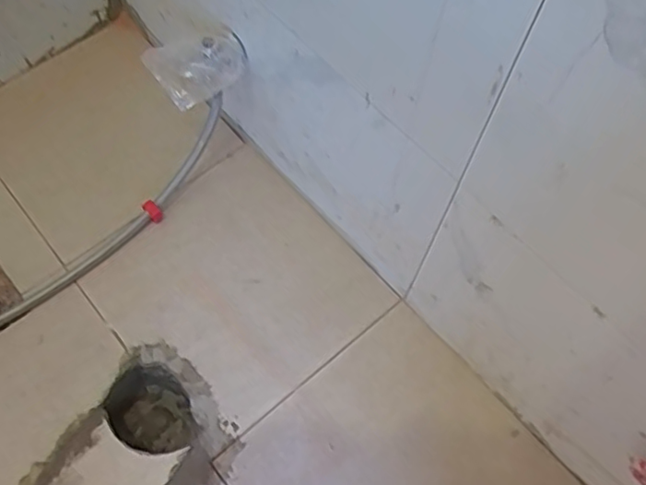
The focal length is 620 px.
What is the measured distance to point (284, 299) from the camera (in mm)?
735

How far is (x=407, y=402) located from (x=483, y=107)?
14.97 inches

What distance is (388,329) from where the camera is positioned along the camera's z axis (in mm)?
726

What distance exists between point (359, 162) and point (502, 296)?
184mm

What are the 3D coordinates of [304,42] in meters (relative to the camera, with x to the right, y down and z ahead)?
(-0.016, -0.175, 0.547)

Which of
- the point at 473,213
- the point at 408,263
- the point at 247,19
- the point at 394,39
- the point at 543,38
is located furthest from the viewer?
the point at 408,263

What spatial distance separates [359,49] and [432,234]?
0.616 ft

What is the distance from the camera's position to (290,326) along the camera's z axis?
0.724 metres

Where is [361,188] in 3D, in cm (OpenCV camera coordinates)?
(4.0, -5.5, 64.2)

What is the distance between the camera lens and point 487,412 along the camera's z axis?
67.8 centimetres

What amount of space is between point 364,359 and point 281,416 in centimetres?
11.3

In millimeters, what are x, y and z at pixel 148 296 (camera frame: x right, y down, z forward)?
(-212, 66, 750)

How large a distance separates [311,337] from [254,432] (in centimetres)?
12.2

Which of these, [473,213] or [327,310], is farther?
[327,310]

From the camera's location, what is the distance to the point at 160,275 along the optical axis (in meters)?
0.746

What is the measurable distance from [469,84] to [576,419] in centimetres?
34.6

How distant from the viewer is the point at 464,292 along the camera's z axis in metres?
0.606

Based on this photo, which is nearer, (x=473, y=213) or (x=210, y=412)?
(x=473, y=213)

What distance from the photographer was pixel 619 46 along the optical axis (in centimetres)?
31.4

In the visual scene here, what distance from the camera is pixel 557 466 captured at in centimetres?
66.5

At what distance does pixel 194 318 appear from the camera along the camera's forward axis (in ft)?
2.377

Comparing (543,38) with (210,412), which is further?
(210,412)

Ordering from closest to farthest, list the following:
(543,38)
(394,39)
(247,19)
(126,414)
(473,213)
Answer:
(543,38) → (394,39) → (473,213) → (247,19) → (126,414)
